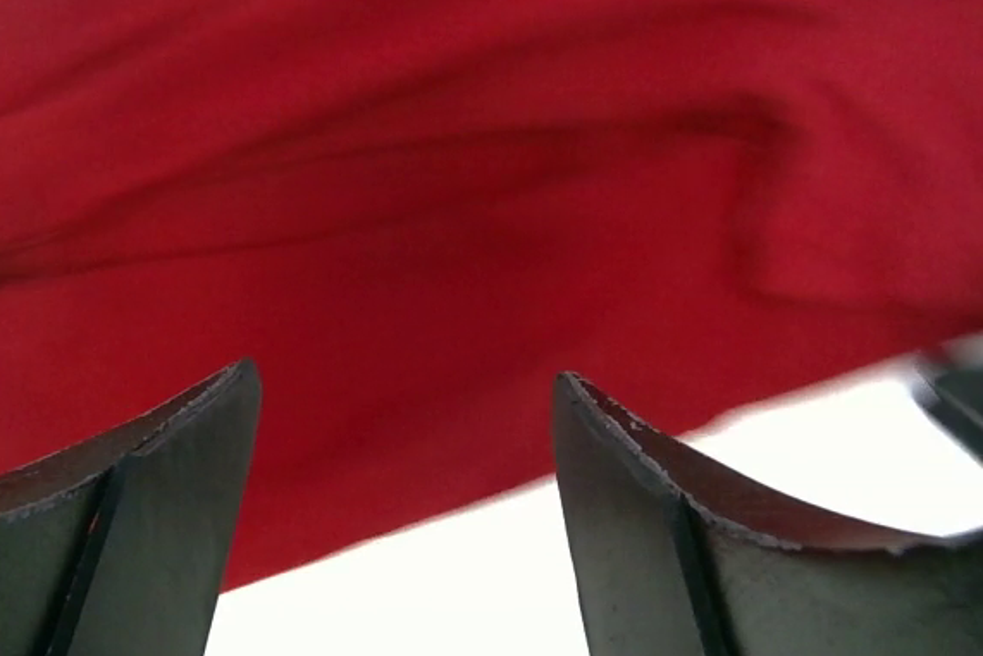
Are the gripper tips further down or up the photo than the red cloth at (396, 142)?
The gripper tips are further down in the photo.
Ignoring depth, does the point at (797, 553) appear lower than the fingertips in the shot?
Yes.
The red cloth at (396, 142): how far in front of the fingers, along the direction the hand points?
4.7 in or so.
